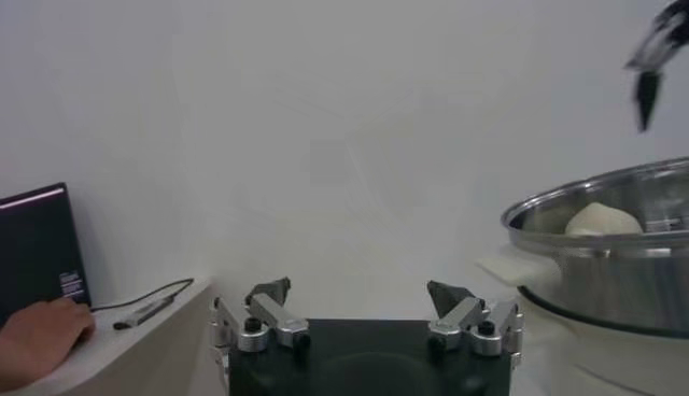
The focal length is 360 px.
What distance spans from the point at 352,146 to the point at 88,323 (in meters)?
0.481

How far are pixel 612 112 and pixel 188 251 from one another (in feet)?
2.755

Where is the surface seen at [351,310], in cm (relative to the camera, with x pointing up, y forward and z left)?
(-21.8, 69.5, -1.1)

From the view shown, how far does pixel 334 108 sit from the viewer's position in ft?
2.171

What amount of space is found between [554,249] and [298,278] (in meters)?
0.493

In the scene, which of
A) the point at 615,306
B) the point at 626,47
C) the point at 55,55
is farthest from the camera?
the point at 55,55

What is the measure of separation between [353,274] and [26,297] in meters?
0.652

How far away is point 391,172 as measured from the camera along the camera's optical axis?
26.21 inches

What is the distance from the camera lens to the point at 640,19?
24.17 inches

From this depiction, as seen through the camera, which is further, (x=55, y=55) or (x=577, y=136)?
(x=55, y=55)

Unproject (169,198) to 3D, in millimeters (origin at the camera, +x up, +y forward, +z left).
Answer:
(2, 702, 351)

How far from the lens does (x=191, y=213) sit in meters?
0.701

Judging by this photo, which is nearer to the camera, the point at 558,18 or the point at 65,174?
the point at 558,18

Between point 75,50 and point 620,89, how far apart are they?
40.42 inches

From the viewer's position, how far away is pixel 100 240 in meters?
0.722

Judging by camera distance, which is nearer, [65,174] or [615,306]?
[615,306]

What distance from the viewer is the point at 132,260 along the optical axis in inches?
28.36

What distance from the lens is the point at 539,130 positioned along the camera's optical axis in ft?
2.105

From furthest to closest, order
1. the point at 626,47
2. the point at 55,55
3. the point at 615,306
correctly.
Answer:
1. the point at 55,55
2. the point at 626,47
3. the point at 615,306

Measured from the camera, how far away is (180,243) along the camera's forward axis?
70.9 centimetres

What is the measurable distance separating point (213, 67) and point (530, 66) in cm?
58.5

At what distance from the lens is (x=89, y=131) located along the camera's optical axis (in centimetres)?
70.1

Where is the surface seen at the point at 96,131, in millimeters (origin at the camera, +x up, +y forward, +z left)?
(135, 700, 498)
